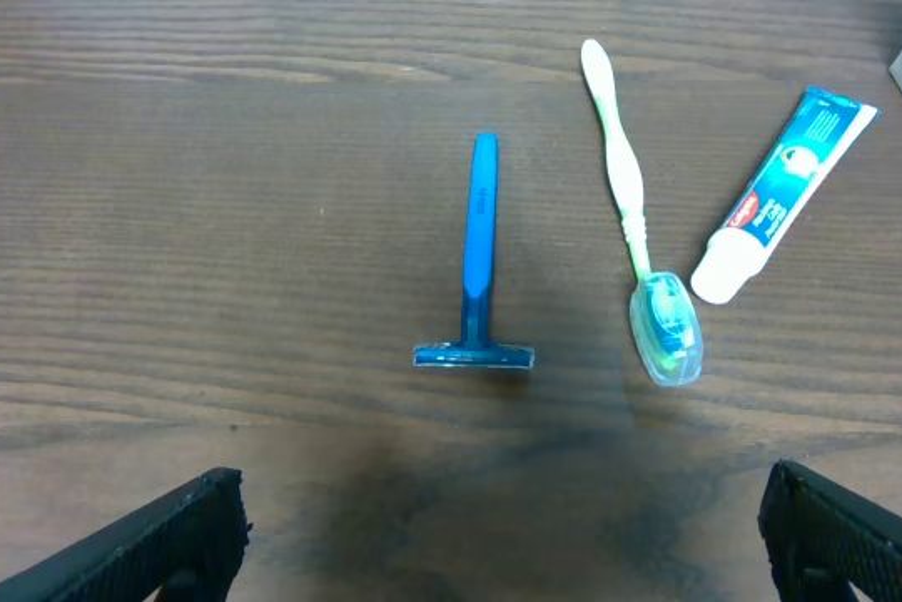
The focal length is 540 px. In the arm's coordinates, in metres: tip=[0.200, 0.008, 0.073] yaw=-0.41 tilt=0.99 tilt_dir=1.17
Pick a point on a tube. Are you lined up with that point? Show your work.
Tube: at (831, 119)
Spot straight below the gripper: (489, 551)
Gap right in the image ~ 0.150 m
Gap up in the image ~ 0.174 m
Image right, in the arm's axes = (cos(yaw), sin(yaw)) = (cos(-0.41), sin(-0.41)) = (0.917, -0.399)
Image up, in the arm's axes = (-sin(yaw), cos(yaw)) = (0.399, 0.917)
Move = gap right * image right + gap up * image up = 0.150 * (0.917, -0.399) + 0.174 * (0.399, 0.917) = (0.207, 0.100) m
Goal = tip + move = (0.200, 0.008) + (0.207, 0.100) = (0.407, 0.108) m
Distance to move = sqrt(0.207**2 + 0.100**2) = 0.230 m
Lined up (within 0.02 m)? 0.230 >= 0.02, so no
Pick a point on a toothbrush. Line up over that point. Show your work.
Toothbrush: at (667, 335)
Spot straight below the gripper: (489, 551)
Gap right in the image ~ 0.060 m
Gap up in the image ~ 0.065 m
Image right, in the arm's axes = (cos(yaw), sin(yaw)) = (cos(-0.41), sin(-0.41)) = (0.917, -0.399)
Image up, in the arm's axes = (-sin(yaw), cos(yaw)) = (0.399, 0.917)
Move = gap right * image right + gap up * image up = 0.060 * (0.917, -0.399) + 0.065 * (0.399, 0.917) = (0.081, 0.036) m
Goal = tip + move = (0.200, 0.008) + (0.081, 0.036) = (0.281, 0.044) m
Distance to move = sqrt(0.081**2 + 0.036**2) = 0.089 m
Already lined up (within 0.02 m)? 0.089 >= 0.02, so no
